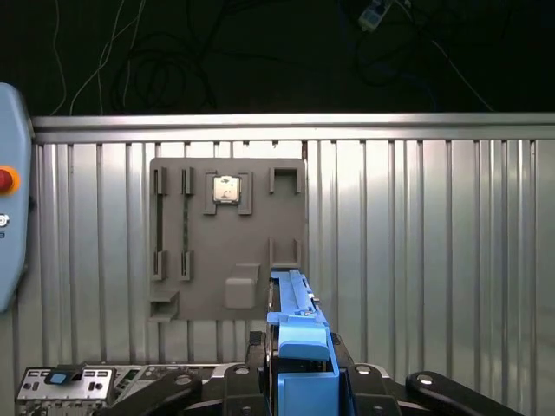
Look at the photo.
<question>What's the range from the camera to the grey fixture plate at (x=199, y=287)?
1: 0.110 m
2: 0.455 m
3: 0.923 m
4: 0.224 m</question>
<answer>2</answer>
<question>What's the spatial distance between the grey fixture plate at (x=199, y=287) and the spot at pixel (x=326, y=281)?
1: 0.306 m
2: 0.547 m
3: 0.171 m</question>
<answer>3</answer>
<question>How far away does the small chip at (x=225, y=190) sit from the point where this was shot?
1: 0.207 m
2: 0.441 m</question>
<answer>2</answer>
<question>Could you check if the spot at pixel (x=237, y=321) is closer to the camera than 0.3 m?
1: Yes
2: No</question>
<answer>2</answer>
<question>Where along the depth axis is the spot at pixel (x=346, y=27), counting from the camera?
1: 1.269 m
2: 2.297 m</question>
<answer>1</answer>
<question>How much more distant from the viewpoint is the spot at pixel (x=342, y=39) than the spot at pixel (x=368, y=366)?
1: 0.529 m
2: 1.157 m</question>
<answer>2</answer>
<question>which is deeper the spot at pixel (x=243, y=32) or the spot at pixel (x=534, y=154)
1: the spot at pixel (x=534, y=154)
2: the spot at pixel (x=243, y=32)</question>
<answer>2</answer>
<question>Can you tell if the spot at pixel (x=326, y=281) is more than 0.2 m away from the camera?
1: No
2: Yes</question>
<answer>2</answer>
